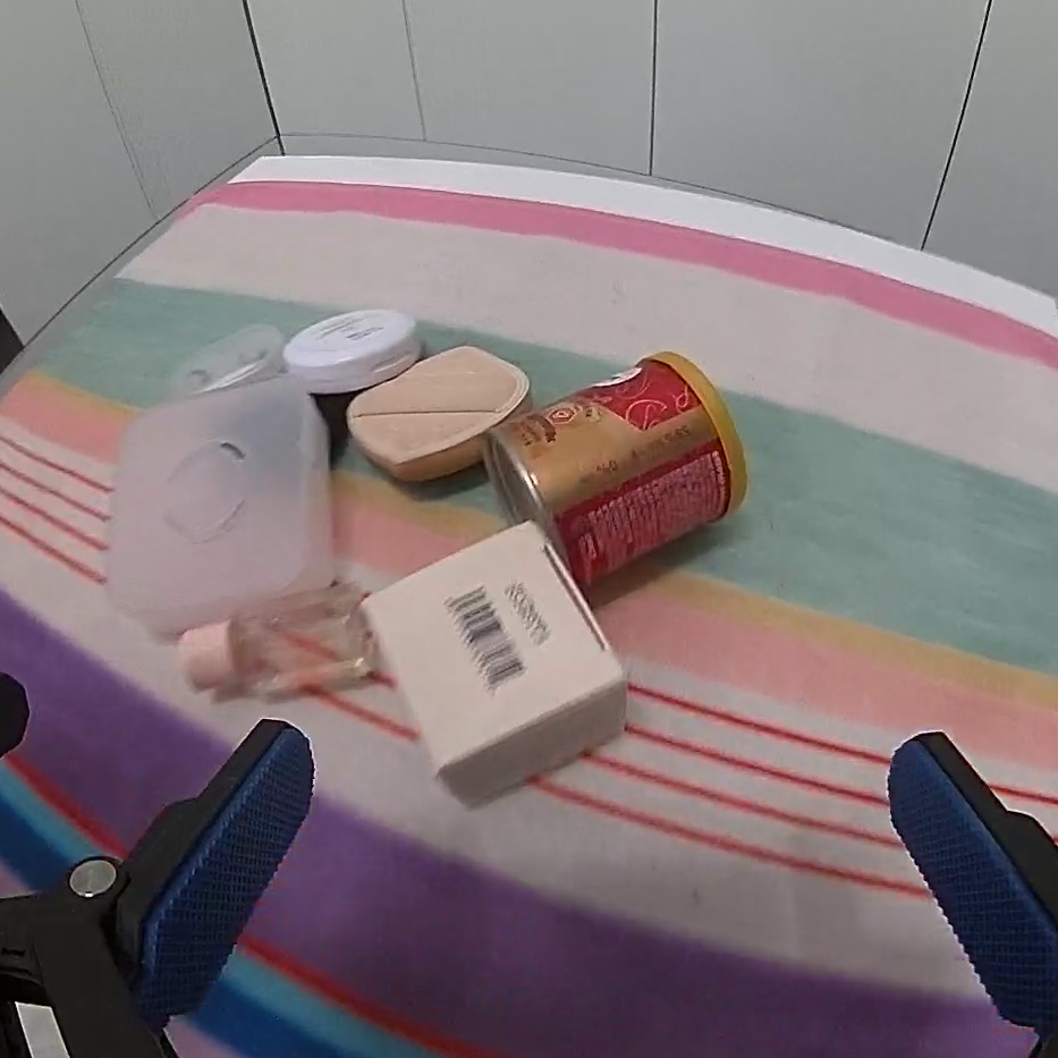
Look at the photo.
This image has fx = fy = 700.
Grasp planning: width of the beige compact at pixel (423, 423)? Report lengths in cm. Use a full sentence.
The breadth of the beige compact at pixel (423, 423) is about 6.2 cm.

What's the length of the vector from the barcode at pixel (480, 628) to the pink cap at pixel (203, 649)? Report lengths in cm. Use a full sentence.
The distance from the barcode at pixel (480, 628) to the pink cap at pixel (203, 649) is 9.3 cm.

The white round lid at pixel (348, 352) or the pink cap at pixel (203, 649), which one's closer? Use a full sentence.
Between the pink cap at pixel (203, 649) and the white round lid at pixel (348, 352), the lens is nearest to the pink cap.

